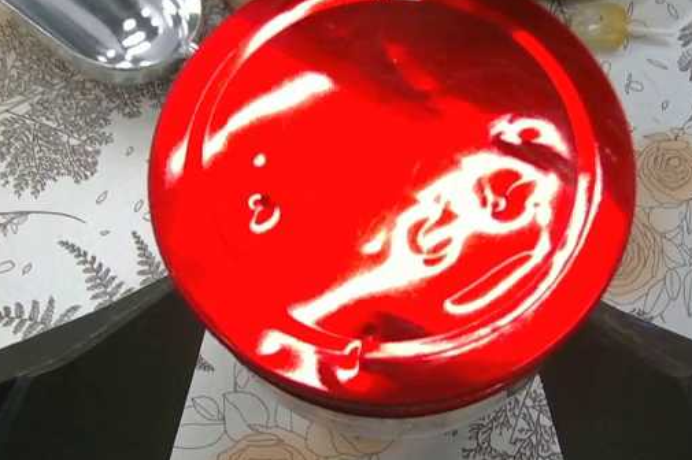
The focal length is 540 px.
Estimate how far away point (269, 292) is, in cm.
7.3
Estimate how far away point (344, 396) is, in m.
0.068
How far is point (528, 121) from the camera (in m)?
0.078
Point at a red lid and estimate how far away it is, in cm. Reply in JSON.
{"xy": [391, 164], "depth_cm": 7.8}
